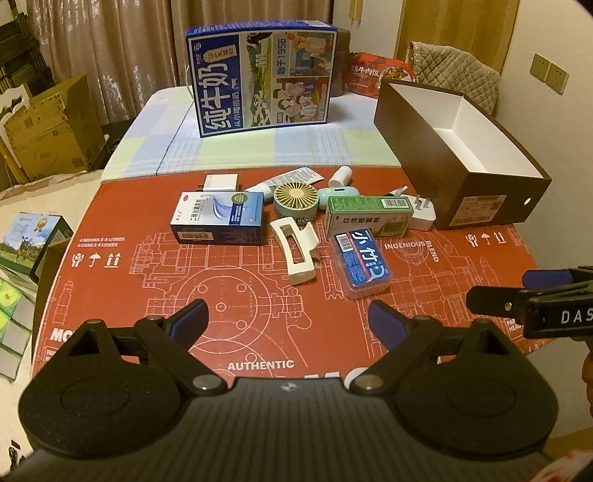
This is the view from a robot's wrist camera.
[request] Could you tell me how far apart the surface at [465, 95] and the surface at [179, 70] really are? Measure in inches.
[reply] 58.5 inches.
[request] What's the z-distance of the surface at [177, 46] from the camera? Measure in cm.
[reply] 118.8 centimeters.
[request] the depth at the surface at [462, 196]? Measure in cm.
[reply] 33.1 centimeters.
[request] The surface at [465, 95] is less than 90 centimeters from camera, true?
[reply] Yes.
